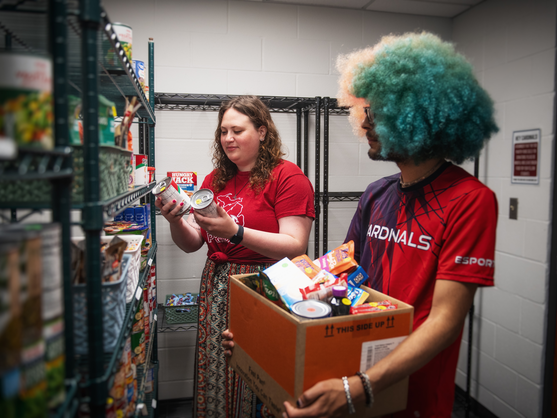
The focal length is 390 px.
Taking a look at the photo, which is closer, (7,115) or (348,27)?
(7,115)

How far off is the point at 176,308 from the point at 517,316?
7.04ft

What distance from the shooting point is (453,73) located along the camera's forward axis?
1220 mm

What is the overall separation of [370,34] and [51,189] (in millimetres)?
2731

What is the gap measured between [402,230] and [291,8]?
214 cm

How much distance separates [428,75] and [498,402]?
2.30 metres

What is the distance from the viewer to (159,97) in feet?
8.07

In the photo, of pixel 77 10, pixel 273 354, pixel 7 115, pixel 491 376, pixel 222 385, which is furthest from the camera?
pixel 491 376

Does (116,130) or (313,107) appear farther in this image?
(313,107)

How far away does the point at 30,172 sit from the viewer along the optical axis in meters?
0.61

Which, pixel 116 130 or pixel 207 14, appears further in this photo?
pixel 207 14

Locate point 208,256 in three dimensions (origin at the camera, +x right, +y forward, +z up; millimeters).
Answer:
(-357, 1988, -239)

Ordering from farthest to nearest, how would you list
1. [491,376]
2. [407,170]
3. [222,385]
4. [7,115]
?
[491,376] → [222,385] → [407,170] → [7,115]

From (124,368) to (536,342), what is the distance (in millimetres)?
2268

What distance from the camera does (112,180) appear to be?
0.94m

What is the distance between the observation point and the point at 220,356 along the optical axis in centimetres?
187

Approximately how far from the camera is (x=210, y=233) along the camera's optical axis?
1.61 metres

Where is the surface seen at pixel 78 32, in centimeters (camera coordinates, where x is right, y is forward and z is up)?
(-45, 89, 40)

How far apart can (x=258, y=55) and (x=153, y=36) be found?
702 millimetres

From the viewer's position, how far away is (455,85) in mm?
1194

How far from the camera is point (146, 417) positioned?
4.48 ft

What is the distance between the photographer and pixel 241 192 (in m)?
1.92

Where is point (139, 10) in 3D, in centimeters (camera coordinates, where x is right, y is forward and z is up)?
(-91, 257, 130)
